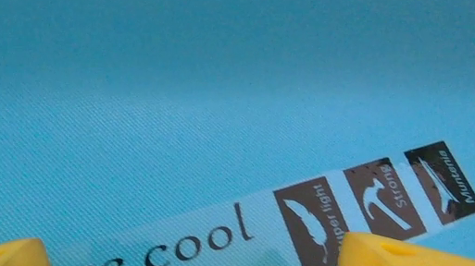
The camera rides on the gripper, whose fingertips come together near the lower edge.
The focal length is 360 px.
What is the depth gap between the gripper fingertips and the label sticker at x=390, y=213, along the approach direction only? Roughly 2.8cm.
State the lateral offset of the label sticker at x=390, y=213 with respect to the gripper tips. Right by 6.8cm.
